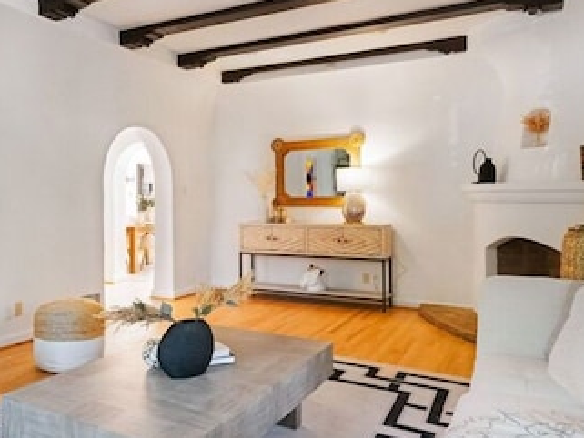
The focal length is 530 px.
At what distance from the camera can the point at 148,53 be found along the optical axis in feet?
17.4

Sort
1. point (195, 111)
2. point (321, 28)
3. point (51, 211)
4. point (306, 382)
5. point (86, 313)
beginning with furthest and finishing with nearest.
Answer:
point (195, 111)
point (321, 28)
point (51, 211)
point (86, 313)
point (306, 382)

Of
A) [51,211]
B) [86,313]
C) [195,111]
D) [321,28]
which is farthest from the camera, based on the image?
[195,111]

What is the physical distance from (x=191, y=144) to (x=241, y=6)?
7.11 feet

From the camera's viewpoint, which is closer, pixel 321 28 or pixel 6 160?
pixel 6 160

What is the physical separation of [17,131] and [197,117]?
271 centimetres

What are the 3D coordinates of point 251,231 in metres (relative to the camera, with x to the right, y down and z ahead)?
(-0.48, 0.14, 6.02)

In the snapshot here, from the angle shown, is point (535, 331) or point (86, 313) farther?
point (86, 313)

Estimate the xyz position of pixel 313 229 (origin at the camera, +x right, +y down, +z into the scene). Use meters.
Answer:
(0.19, 0.11, 5.77)

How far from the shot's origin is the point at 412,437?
8.82 feet

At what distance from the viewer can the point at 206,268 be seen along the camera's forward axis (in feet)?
21.4

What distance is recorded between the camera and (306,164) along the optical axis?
6195 millimetres

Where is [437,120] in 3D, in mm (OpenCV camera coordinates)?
(1419, -1007, 5645)

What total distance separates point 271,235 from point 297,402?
3.62 m

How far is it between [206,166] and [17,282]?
308 centimetres

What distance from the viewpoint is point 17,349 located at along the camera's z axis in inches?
146

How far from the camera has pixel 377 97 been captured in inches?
232

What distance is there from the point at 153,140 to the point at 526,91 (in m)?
3.59

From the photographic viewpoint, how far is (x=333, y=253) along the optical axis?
18.8 ft

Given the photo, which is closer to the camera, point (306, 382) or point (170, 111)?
point (306, 382)

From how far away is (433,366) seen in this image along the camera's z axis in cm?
383

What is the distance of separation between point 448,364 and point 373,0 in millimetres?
2834

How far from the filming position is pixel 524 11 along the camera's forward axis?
4.72 metres
